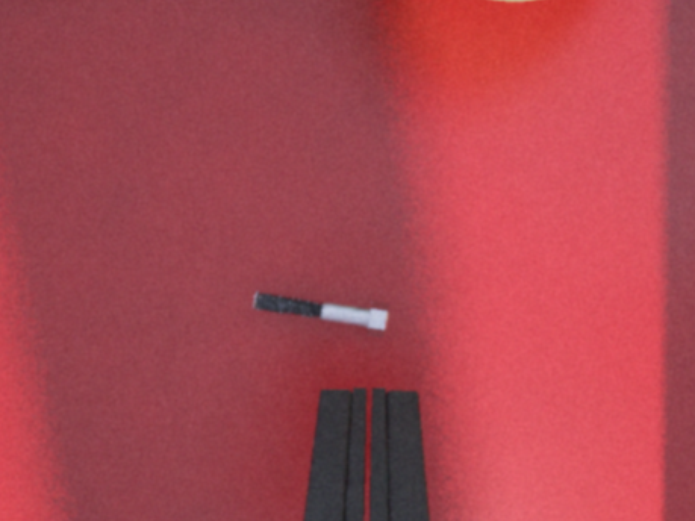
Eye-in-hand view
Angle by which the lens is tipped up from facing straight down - 5 deg
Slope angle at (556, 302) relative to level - 0 deg
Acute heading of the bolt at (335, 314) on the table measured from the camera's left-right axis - 9 deg
